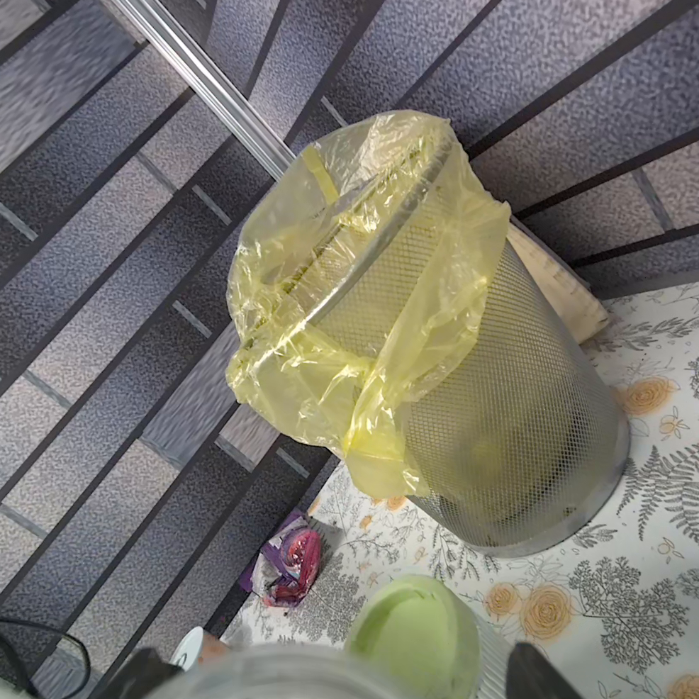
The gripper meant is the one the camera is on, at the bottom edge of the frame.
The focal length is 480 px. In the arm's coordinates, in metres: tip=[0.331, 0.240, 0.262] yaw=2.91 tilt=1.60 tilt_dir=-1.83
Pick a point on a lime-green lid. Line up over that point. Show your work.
Lime-green lid: pixel (415, 629)
Where the gripper would land: below the image
Gap right in the image ~ -0.057 m
Gap up in the image ~ 0.122 m
Image right, in the arm's axes = (cos(yaw), sin(yaw)) = (cos(2.91), sin(2.91)) = (-0.973, 0.230)
Image up, in the arm's axes = (-sin(yaw), cos(yaw)) = (-0.230, -0.973)
Move = gap right * image right + gap up * image up = -0.057 * (-0.973, 0.230) + 0.122 * (-0.230, -0.973) = (0.027, -0.132) m
New position = tip + move = (0.331, 0.240) + (0.027, -0.132) = (0.358, 0.108) m
Distance to move = sqrt(0.027**2 + (-0.132)**2) = 0.135 m
Lined up before moving (within 0.02 m)? 0.135 >= 0.02, so no
